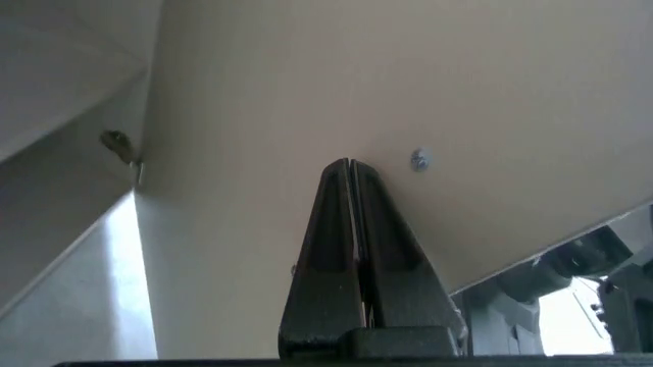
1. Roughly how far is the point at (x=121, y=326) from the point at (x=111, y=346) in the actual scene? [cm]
3.4 centimeters
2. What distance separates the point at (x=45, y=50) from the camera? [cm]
37.0 centimeters
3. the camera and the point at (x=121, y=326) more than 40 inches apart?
no
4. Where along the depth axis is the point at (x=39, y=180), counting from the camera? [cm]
54.5 centimeters
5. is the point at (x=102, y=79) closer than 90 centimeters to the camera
yes
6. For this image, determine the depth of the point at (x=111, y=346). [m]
0.582 meters
